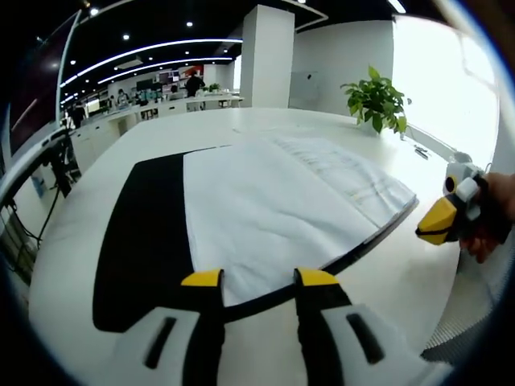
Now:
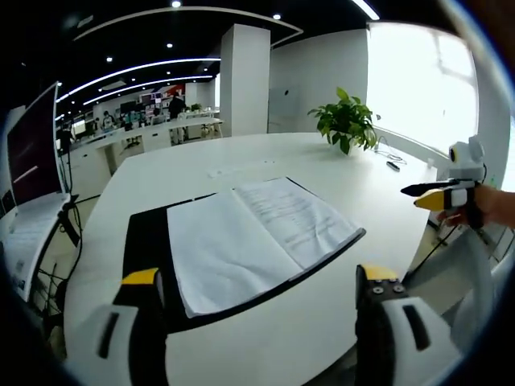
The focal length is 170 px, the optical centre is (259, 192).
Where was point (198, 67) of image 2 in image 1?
[218, 49]
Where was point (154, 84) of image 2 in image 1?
[171, 63]
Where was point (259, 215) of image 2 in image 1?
[307, 164]
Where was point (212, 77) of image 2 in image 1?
[232, 59]
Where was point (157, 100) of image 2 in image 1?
[175, 78]
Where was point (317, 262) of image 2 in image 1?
[389, 222]
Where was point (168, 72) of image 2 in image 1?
[187, 52]
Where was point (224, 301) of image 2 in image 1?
[277, 276]
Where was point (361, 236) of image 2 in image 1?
[415, 204]
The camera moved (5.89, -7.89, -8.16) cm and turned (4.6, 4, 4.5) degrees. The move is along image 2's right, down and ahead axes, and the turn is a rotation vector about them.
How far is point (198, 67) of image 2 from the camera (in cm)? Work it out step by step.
In image 1: (218, 49)
Lens distortion: too large to triangulate
Depth by eye ≈ 491.0 cm
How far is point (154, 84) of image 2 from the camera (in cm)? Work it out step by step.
In image 1: (171, 63)
Lens distortion: too large to triangulate
Depth by eye ≈ 473.3 cm
